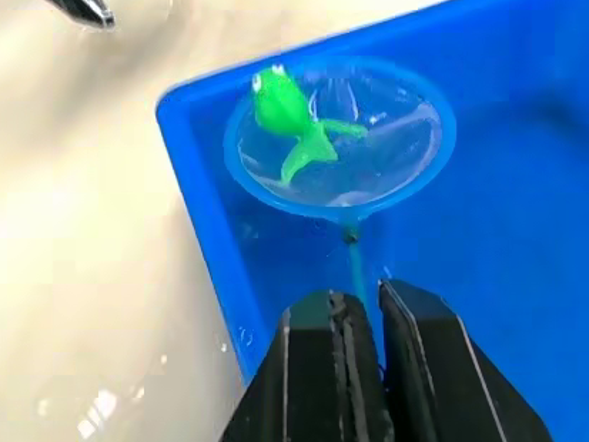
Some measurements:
Compute the depth of the green toy fish at 281,111 in camera coordinates. [m]
0.177 meters.
Which is closer to where the photo was taken from, the spot at 417,91 or the spot at 230,52?
The spot at 417,91.
Find the depth of the spot at 542,89. [m]
0.253 meters.
Is the spot at 452,24 out past 0.4 meters from the camera? Yes or no?
No.
Compare the depth of the spot at 334,395 and the spot at 166,139; which is closer to the camera?
The spot at 334,395.
Give me the range from the camera to the spot at 218,250. [m]
0.185 meters.
Could you tell me how far apart the spot at 218,250 and the spot at 230,52 really are? [m]
0.187 meters.
